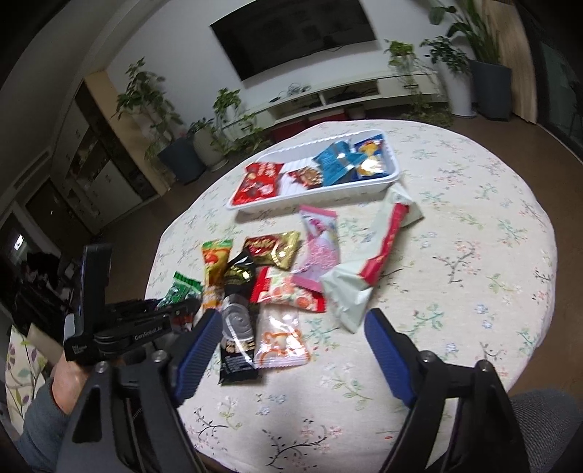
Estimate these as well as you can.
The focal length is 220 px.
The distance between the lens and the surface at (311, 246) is twenty-four centimetres.
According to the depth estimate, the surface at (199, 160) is two hundred thirty centimetres from the camera.
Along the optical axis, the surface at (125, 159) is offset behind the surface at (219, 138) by thirty-four centimetres.
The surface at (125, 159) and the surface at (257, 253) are three hundred forty-four centimetres apart.
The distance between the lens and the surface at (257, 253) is twenty-seven centimetres.
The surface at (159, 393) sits five centimetres from the camera.
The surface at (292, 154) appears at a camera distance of forty-four centimetres.
